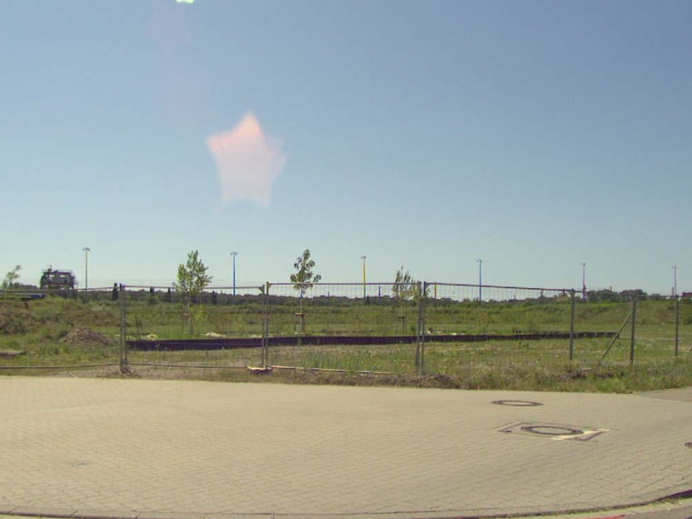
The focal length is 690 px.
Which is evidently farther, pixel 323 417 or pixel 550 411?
pixel 550 411

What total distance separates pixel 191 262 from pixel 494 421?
40.5 m

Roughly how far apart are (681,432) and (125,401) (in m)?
7.51

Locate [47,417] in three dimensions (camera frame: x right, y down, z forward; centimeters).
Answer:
(-409, 207, 892)

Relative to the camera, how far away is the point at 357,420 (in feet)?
28.9

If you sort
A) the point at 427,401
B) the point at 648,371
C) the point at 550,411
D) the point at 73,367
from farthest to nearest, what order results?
1. the point at 73,367
2. the point at 648,371
3. the point at 427,401
4. the point at 550,411

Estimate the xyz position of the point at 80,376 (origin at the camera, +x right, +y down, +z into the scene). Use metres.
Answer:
(-5.76, 2.41, 14.32)

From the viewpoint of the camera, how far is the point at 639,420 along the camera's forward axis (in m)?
9.32

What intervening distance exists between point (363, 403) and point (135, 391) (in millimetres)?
4232

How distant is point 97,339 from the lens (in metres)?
23.8

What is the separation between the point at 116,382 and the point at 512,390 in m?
7.46

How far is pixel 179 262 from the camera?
46.7 metres

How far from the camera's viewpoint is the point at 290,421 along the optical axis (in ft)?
28.5

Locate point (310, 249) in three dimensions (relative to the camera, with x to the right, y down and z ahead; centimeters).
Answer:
(-253, -66, 4718)

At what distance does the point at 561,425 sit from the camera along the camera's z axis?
8737 millimetres

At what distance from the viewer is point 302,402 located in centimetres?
1060

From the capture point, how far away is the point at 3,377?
45.6 ft

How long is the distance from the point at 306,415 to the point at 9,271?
45.1 metres

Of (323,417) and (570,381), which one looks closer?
(323,417)

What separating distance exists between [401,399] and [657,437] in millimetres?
3932

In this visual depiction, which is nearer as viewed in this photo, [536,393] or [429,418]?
[429,418]

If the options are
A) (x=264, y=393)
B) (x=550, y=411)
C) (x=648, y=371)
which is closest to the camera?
(x=550, y=411)

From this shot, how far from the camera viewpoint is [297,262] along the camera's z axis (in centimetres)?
4722
